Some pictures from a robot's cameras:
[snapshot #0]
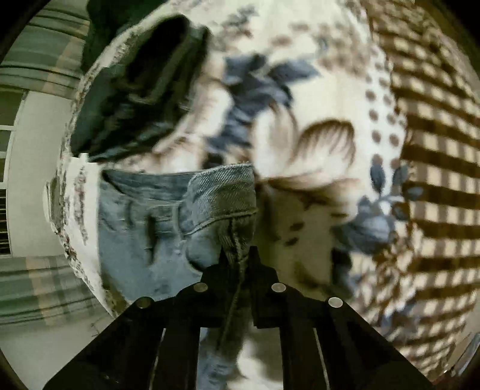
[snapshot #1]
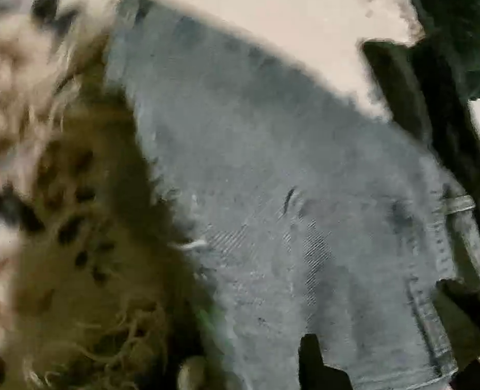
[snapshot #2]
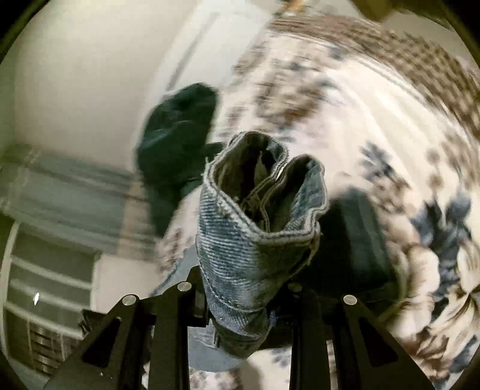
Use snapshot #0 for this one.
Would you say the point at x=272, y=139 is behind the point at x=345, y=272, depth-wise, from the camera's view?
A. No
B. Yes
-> B.
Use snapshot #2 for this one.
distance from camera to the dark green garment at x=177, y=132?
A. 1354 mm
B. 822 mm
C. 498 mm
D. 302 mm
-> B.
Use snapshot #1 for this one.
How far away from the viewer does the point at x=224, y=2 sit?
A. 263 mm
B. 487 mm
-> A.
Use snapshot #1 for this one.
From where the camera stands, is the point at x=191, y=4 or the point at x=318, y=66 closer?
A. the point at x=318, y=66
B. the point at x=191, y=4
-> B.
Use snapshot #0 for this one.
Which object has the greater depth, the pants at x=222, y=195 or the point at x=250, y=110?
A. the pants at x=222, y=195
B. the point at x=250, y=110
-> B.
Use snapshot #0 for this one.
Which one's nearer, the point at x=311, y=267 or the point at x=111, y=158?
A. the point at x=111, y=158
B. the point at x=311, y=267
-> B.
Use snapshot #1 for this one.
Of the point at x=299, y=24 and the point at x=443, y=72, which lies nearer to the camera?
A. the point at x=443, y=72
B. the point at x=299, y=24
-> A.
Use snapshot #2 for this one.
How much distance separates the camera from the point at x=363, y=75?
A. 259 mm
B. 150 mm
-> A.
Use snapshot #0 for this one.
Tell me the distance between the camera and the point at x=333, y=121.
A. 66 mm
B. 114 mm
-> B.
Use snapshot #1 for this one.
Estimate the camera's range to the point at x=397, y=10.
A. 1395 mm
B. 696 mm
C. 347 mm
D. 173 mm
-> B.
